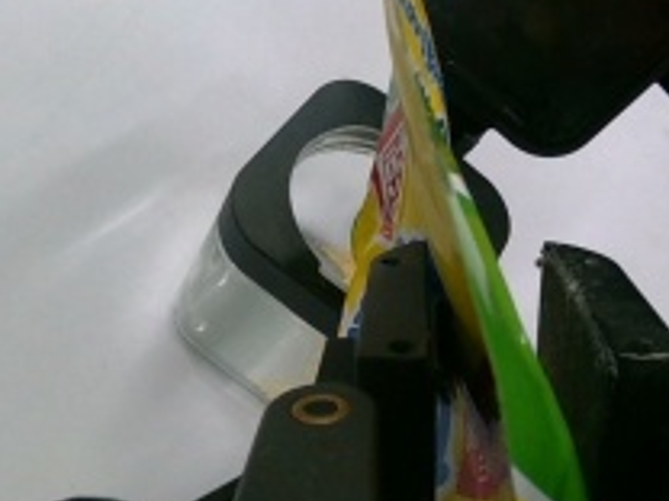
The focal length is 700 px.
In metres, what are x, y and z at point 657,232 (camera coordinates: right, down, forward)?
(0.180, -0.010, 0.371)

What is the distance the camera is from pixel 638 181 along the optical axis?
0.39m

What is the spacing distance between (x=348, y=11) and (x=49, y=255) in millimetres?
190

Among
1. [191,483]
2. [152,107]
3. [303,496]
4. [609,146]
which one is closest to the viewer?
[303,496]

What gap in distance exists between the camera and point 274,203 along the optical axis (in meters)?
0.19

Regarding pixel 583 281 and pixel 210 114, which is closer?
pixel 583 281

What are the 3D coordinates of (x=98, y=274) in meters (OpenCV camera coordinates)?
(-0.079, 0.009, 0.247)

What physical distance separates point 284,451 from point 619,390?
3.6cm

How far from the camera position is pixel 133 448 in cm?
22.6

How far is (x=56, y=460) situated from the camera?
0.710 ft

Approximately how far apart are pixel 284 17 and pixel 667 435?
29.6cm

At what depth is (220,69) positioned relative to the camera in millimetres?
305

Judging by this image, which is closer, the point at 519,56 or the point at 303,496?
the point at 303,496

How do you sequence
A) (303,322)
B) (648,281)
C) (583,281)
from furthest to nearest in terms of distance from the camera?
(648,281), (303,322), (583,281)

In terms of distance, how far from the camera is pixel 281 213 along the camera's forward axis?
0.19m

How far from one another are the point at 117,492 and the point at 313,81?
19.2cm

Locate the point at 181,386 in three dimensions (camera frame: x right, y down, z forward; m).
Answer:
(-0.051, 0.046, 0.240)

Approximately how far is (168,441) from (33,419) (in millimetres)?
40

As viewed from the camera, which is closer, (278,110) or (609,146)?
(278,110)

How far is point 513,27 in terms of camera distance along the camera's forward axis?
0.20 metres

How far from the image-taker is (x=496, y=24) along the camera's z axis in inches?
8.07

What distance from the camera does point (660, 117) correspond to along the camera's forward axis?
1.378 ft

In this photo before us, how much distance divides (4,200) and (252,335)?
0.311ft
